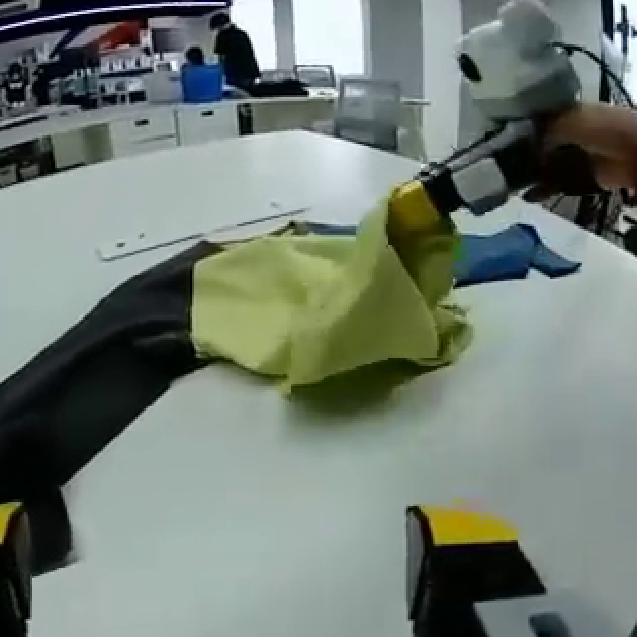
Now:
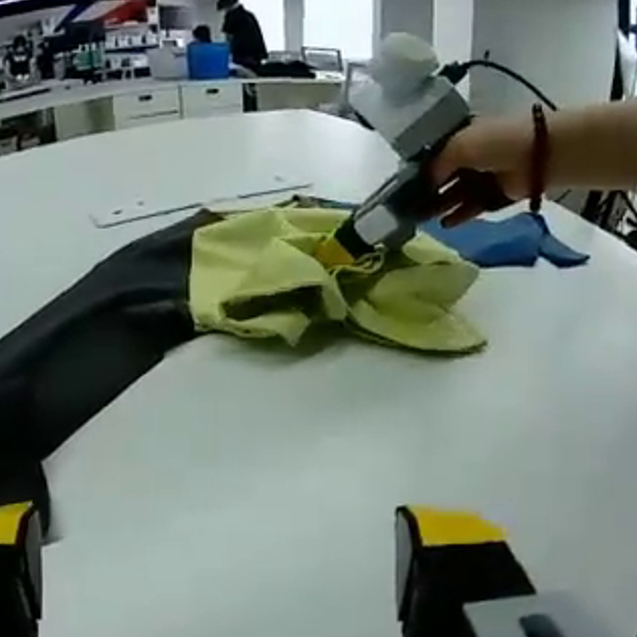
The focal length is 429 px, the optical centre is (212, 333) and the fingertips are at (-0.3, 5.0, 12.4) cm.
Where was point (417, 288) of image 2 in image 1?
[417, 304]
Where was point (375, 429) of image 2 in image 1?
[378, 442]
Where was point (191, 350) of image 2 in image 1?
[196, 379]
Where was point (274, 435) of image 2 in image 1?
[280, 455]
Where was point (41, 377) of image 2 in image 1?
[57, 410]
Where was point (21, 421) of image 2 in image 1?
[39, 452]
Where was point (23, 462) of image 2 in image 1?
[41, 488]
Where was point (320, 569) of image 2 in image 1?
[330, 576]
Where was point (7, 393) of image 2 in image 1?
[25, 427]
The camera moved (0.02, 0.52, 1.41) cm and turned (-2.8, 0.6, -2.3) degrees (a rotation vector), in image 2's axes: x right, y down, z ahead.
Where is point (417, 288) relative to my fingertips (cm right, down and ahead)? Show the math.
In image 1: (417, 304)
Lens distortion: too large to triangulate
Estimated depth ≈ 28.7 cm
Right of the camera ≈ 15.0 cm
Down from the camera ≈ -3.3 cm
From the fingertips = (right, down, depth) - fingertips = (15.0, -3.3, 28.7) - (-0.3, 5.0, 12.4) = (15.3, -8.3, 16.3) cm
If I closed now, would that point be between the fingertips? no
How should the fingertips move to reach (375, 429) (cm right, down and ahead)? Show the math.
In image 1: (378, 442)
Lens distortion: too large to triangulate
Estimated depth ≈ 22.5 cm
Right of the camera ≈ 9.1 cm
Down from the camera ≈ 5.4 cm
From the fingertips = (right, down, depth) - fingertips = (9.1, 5.4, 22.5) - (-0.3, 5.0, 12.4) = (9.4, 0.4, 10.1) cm
If I closed now, would that point be between the fingertips? no
